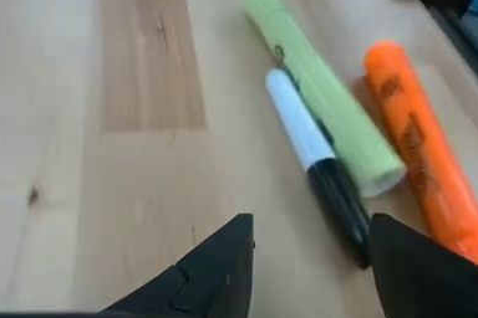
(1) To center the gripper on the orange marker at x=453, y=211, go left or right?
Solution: Right
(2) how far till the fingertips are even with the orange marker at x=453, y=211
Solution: Approx. 2.2cm
